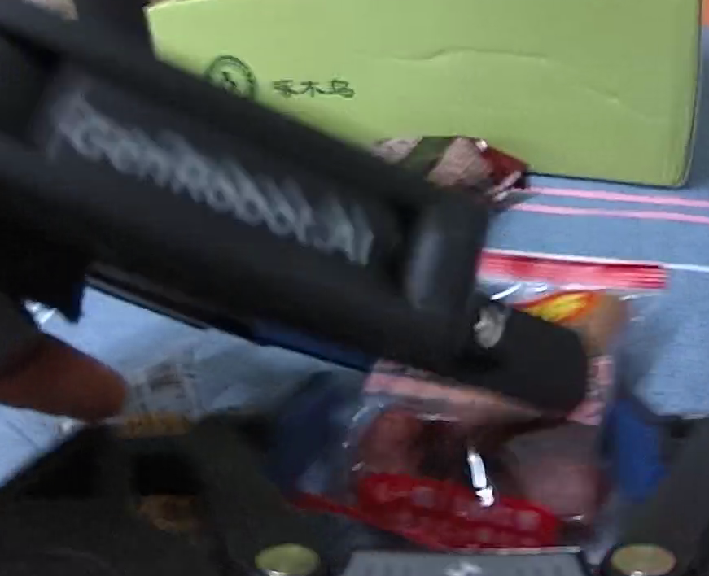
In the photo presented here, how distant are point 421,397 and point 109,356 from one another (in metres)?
0.14

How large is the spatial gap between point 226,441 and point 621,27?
0.20 metres

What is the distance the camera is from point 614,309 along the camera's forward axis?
0.15m

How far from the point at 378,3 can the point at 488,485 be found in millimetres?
203

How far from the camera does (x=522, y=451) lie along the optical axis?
0.383 ft

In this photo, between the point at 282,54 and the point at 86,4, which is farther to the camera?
the point at 86,4

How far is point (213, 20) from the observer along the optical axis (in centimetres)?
28.5

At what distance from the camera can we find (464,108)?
251 millimetres

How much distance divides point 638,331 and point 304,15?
19.7cm

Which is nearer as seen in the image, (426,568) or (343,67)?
(426,568)

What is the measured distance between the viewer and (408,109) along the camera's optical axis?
0.26 metres

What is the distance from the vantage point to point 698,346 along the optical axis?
0.17 meters

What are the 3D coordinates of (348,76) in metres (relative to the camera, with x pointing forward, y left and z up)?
(0.269, 0.005, 0.097)

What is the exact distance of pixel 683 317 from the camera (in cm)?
17.6

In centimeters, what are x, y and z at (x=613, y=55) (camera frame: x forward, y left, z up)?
(20.4, -9.6, 8.9)

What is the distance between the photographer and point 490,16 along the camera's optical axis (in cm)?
21.9

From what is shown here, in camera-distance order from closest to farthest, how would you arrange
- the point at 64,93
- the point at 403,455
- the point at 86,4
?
the point at 64,93 < the point at 403,455 < the point at 86,4

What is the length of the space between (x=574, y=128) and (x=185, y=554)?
0.22 metres

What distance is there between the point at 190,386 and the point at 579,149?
0.18 metres

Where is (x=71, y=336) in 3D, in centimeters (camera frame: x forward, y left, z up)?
(23.3, 11.8, -2.1)

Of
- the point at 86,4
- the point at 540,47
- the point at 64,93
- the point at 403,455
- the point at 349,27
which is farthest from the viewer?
the point at 86,4

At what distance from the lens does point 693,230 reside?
0.21 metres
